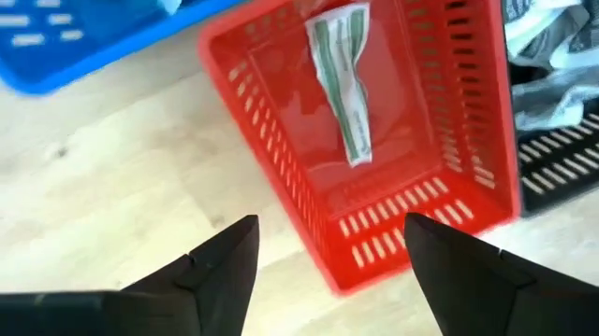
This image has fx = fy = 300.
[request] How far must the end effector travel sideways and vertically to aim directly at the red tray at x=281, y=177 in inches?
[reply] Left 0.8 inches, up 0.2 inches.
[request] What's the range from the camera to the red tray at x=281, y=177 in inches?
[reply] 5.5 inches.
